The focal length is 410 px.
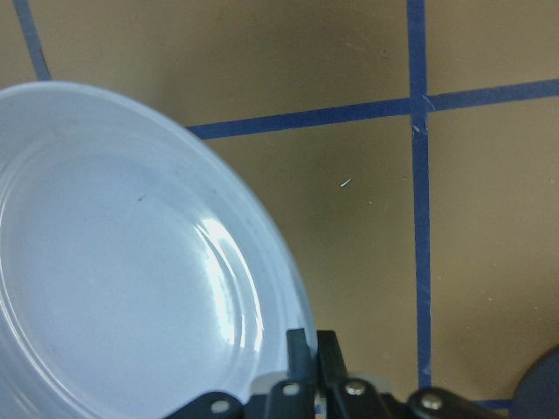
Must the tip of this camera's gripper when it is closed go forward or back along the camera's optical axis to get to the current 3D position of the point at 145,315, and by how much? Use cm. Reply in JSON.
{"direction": "forward", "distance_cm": 2.0}

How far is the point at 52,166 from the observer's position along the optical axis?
16.8 cm

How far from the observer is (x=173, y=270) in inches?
6.85

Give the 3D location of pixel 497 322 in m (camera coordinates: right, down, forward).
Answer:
(0.155, 0.081, 0.291)

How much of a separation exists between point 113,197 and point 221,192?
0.049m

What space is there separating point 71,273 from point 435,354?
25.7 centimetres

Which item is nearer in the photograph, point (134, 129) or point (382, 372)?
point (134, 129)

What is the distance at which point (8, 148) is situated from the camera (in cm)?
16.2

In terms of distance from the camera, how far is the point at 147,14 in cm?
24.7

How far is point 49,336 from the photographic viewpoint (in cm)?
18.6

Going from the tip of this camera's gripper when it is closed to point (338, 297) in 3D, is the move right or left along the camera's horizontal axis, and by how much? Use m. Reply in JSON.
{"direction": "right", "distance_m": 0.030}

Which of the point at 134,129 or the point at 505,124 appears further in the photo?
the point at 505,124

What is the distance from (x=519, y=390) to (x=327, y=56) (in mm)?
280

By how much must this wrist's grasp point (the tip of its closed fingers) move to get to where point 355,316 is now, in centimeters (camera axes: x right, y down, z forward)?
(4.4, 2.2, 14.2)

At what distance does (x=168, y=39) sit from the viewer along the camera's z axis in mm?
251

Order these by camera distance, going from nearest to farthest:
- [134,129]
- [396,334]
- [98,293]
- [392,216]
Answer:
[134,129]
[98,293]
[392,216]
[396,334]

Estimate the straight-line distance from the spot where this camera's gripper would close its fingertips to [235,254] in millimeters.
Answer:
50

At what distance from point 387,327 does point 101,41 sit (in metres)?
0.277

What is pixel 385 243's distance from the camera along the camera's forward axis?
28.0 centimetres

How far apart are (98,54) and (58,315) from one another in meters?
0.166

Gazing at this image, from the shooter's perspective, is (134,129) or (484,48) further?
(484,48)

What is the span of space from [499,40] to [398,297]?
176 mm

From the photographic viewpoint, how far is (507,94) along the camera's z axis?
0.240 m

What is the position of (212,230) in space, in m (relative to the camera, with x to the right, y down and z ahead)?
(-0.028, 0.009, 0.166)

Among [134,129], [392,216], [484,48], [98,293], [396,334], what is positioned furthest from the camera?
[396,334]

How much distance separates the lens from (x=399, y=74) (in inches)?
9.55

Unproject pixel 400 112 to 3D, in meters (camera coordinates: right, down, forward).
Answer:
(0.073, -0.060, 0.250)
